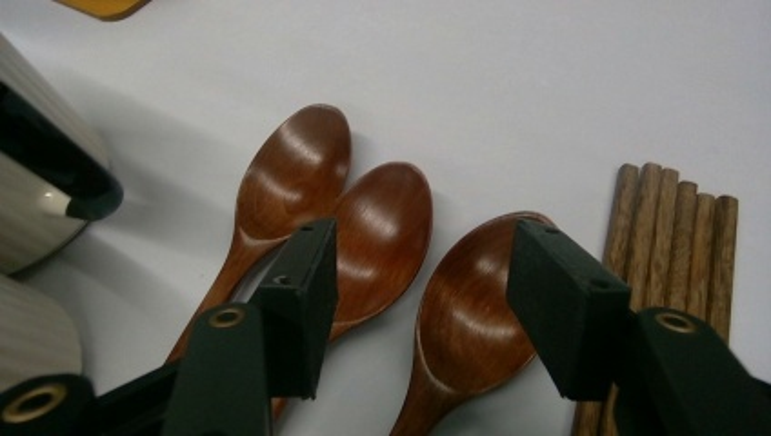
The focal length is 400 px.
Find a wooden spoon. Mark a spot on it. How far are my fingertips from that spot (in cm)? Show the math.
Where the fingertips would meet: pixel (416, 241), depth ~ 11.2 cm
Wooden spoon: pixel (384, 213), depth ~ 14.8 cm
Ahead = object depth - fingertip depth = 14.8 - 11.2 = 3.6 cm
Right of the fingertips ~ -0.9 cm
Down from the fingertips ~ -0.8 cm
Total distance = sqrt(ahead**2 + right**2 + down**2) = sqrt(3.6**2 + (-0.9)**2 + (-0.8)**2) = 3.8 cm
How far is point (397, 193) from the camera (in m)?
0.150
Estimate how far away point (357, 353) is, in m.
0.139
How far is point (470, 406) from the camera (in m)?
0.129
